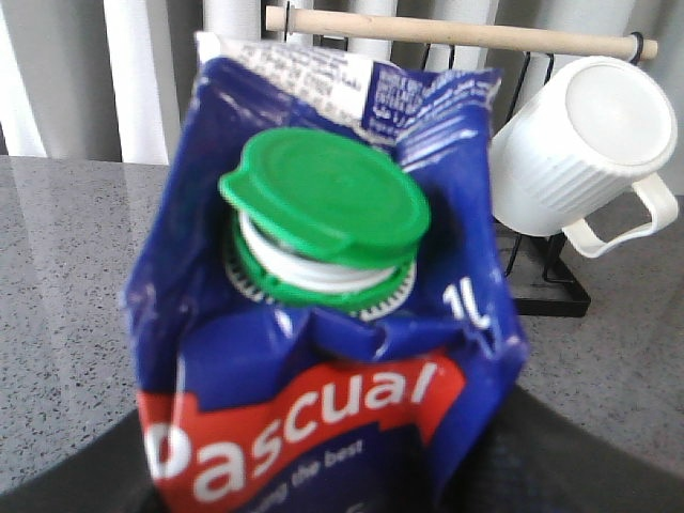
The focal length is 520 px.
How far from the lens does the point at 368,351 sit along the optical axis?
0.217 ft

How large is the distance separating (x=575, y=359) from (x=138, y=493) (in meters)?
0.322

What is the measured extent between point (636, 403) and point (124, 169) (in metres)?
0.449

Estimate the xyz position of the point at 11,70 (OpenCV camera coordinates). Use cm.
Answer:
(-28.4, -13.9, 45.1)

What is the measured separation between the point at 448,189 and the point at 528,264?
35.5 centimetres

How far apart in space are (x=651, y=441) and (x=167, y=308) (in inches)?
11.97

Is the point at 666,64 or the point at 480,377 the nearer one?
the point at 480,377

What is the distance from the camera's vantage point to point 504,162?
1.063ft

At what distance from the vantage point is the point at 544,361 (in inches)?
12.83

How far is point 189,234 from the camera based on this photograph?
0.227ft

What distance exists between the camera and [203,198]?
7.3 centimetres

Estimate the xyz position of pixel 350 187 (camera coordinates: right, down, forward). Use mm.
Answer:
(1, -7, 76)

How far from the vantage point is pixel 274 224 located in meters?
0.066

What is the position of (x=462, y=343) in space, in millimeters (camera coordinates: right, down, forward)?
(16, 15, 72)

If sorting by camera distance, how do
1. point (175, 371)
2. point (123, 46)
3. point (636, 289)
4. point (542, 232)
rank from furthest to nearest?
point (123, 46), point (636, 289), point (542, 232), point (175, 371)

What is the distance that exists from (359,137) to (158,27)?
0.412m

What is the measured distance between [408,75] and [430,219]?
2.8 cm

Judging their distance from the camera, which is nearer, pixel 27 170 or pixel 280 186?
pixel 280 186

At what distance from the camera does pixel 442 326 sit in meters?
0.070

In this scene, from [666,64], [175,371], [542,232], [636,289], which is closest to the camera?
[175,371]

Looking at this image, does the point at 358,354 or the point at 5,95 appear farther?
the point at 5,95

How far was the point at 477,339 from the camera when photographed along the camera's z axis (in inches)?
2.69

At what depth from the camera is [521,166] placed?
310mm
